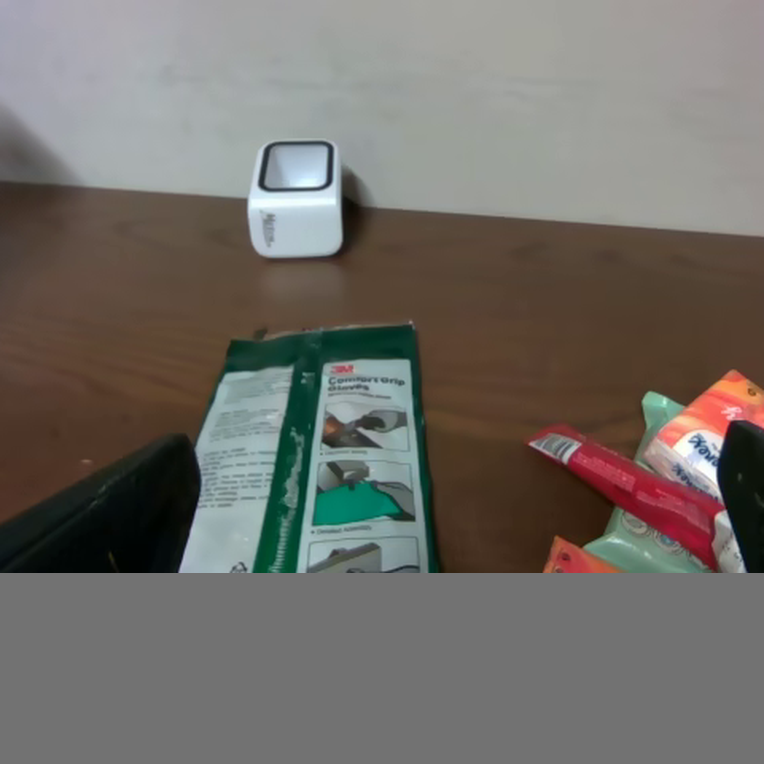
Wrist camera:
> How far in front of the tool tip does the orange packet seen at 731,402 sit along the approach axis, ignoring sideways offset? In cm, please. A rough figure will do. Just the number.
15
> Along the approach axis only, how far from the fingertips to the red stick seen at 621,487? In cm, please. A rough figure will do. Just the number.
13
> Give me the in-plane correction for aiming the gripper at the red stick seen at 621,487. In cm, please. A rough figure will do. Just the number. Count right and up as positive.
(9, -13)
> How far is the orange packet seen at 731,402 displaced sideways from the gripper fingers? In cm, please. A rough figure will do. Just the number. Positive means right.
15
